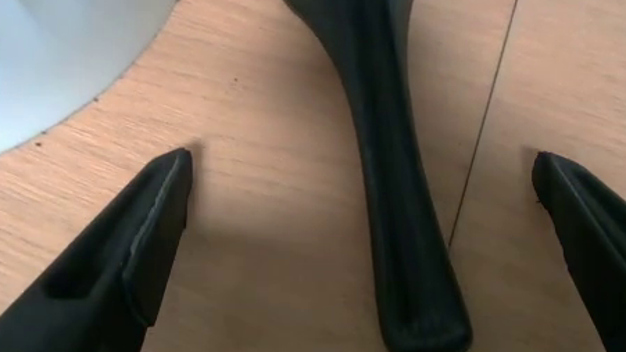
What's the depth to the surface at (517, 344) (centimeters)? 12.6 cm
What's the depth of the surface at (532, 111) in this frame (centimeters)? 14.8 cm
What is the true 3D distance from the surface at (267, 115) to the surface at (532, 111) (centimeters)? 8.9 cm
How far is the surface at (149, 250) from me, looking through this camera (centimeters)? 9.9 cm
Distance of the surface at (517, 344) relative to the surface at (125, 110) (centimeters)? 14.5 cm
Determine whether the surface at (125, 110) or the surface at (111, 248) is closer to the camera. the surface at (111, 248)
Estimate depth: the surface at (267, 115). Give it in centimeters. 15.4 cm
